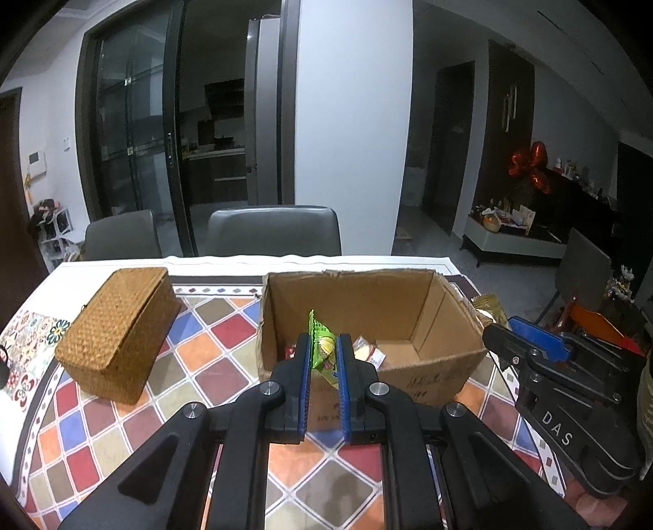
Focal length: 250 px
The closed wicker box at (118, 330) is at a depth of 27.4 cm.
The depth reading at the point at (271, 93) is 107.1 cm.
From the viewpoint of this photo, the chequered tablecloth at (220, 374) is 34.2 cm away.
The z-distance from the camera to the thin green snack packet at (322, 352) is 11.7 cm.
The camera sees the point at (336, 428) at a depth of 27.3 cm.
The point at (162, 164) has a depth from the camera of 121.3 cm.
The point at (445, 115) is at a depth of 239.6 cm.
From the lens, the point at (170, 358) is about 35.2 cm away.
